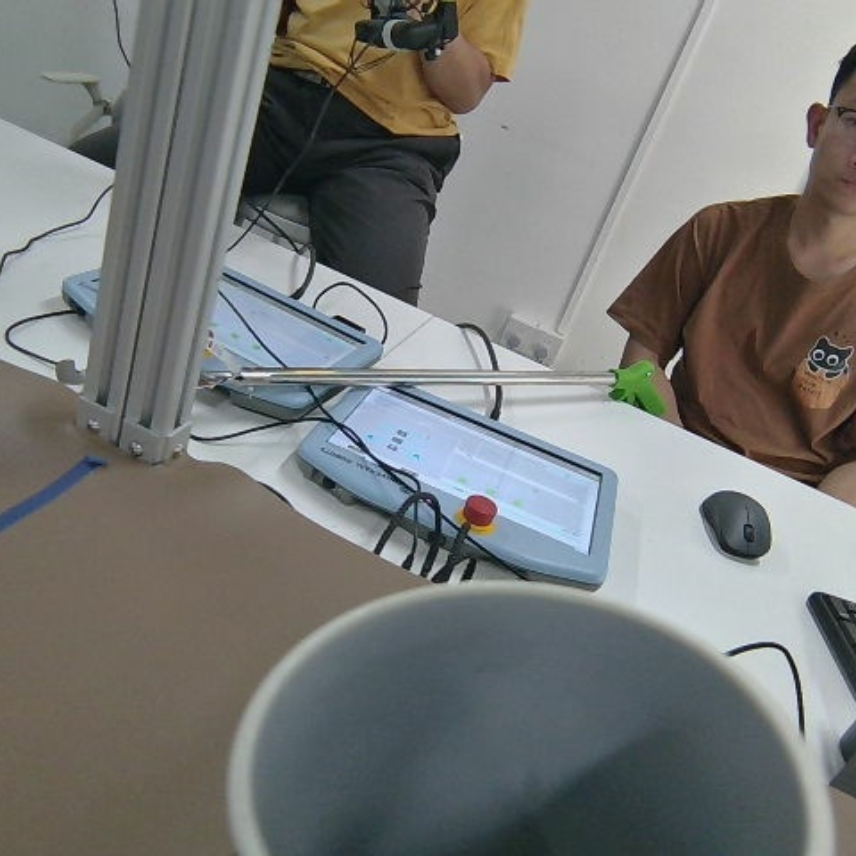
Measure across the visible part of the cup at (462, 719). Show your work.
Actual size ≈ 8.5 cm
Opposite edges: (243, 719), (781, 719)
Apparent size = 781 - 243 = 538 px
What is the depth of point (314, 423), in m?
0.820
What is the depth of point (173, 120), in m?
0.429
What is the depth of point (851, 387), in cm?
134.3
